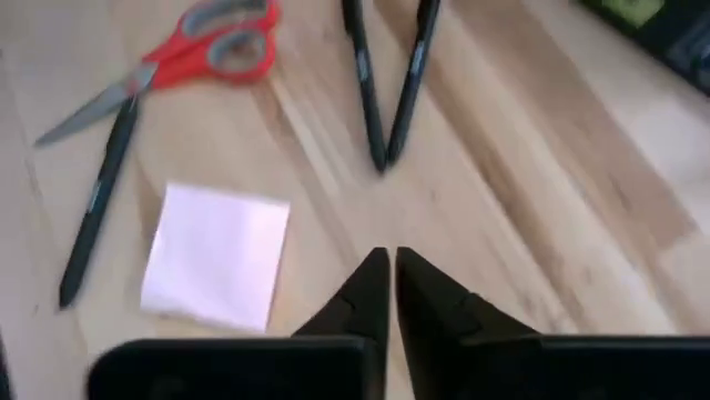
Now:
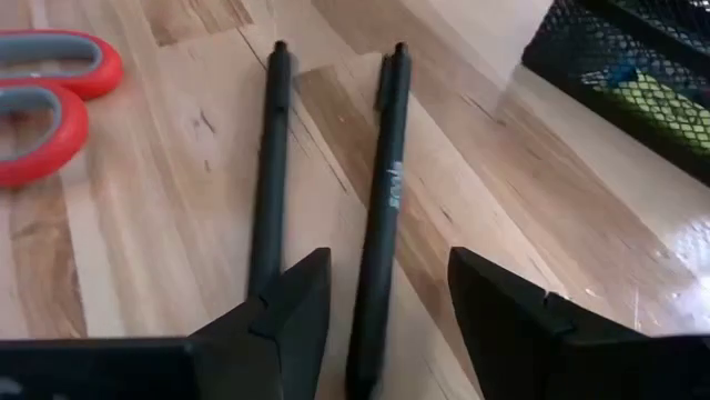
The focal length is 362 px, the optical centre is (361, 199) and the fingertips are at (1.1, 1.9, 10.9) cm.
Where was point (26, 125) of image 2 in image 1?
[241, 50]
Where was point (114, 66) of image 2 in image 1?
[275, 8]
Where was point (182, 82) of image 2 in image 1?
[309, 13]
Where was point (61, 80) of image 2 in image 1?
[252, 23]
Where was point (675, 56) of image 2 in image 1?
out of view
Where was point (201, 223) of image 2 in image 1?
[336, 90]
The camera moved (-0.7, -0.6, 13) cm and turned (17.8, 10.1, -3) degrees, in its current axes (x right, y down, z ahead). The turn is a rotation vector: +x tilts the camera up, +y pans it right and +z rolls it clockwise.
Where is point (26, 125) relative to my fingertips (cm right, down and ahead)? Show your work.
In image 1: (241, 50)
Lens distortion: small
Corrected for the turn = (241, 50) rotated by (-17.8, -10.1, 3) degrees = (183, 157)
Shift in x = 183 - 26 = 157 px
Pixels from centre = 183 - 361 = -178 px
Depth = (focal length * move right - pixels from centre * move ahead) / shift = (362 * (-0.7) - (-178) * 13) / 157 = (-253.4 - (-2314)) / 157 = 2060.6 / 157 = 13.1 cm
Right of the camera ~ -12.3 cm
Down from the camera ~ -2.7 cm
Offset = (right, down, depth) - fingertips = (-12.3, -2.7, 13.1) - (1.1, 1.9, 10.9) = (-13.4, -4.6, 2.2) cm
Between the fingers? no
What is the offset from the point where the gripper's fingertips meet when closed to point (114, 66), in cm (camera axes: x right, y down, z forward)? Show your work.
In image 1: (275, 8)
Lens distortion: small
Corrected for the turn = (275, 8) rotated by (-17.8, -10.1, 3) degrees = (224, 124)
Shift in x = 224 - 114 = 110 px
Pixels from centre = 224 - 361 = -137 px
Depth = (focal length * move right - pixels from centre * move ahead) / shift = (362 * (-0.7) - (-137) * 13) / 110 = (-253.4 - (-1781)) / 110 = 1527.6 / 110 = 13.9 cm
Right of the camera = (x - centre x) * depth / focal length = (114 - 361) * 13.9 / 362 = -9.5 cm
Down from the camera = (y - centre y) * depth / focal length = (66 - 199) * 13.9 / 362 = -5.1 cm
Offset = (right, down, depth) - fingertips = (-9.5, -5.1, 13.9) - (1.1, 1.9, 10.9) = (-10.6, -7.0, 3.0) cm
Between the fingers? no
